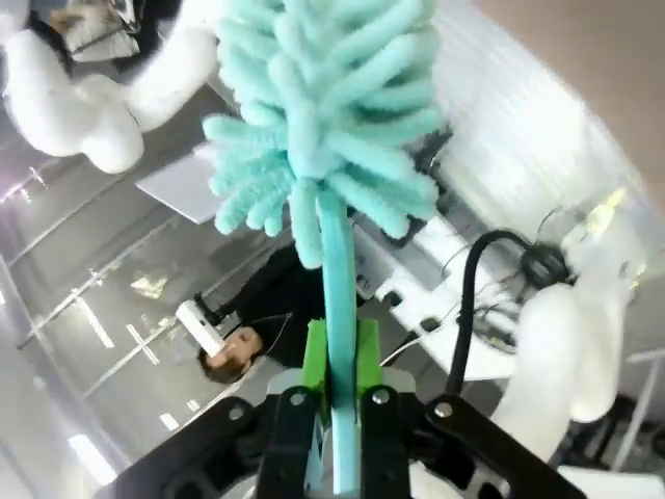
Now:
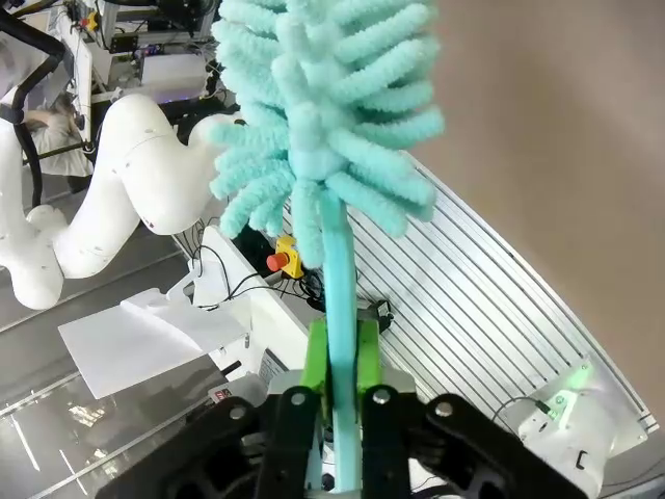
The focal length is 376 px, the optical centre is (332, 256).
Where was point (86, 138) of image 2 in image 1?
[130, 19]
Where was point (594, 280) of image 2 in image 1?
[617, 99]
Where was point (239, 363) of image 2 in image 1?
hidden
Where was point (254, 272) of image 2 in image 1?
hidden
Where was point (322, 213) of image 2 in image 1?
moved
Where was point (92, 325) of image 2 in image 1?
[172, 175]
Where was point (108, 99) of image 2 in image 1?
out of view
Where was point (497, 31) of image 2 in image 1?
out of view
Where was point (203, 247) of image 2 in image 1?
hidden
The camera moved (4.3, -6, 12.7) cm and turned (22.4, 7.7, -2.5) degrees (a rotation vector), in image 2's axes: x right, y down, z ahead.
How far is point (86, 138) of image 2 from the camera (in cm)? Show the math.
Match in image 1: (130, 19)
Lens distortion: too large to triangulate
Estimated depth: about 180.5 cm
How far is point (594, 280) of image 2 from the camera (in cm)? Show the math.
Match in image 1: (617, 99)
Lens distortion: too large to triangulate
Estimated depth: about 36.2 cm
